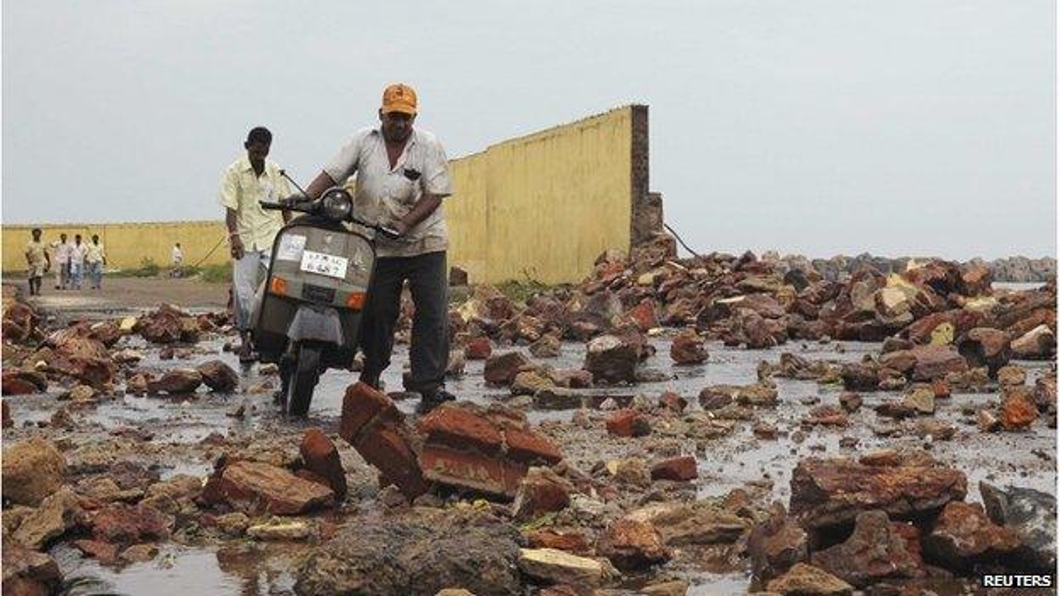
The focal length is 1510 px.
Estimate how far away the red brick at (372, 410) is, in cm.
557.0
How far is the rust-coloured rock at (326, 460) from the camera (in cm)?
543.0
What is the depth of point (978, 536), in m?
4.23
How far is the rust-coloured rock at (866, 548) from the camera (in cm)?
418.4
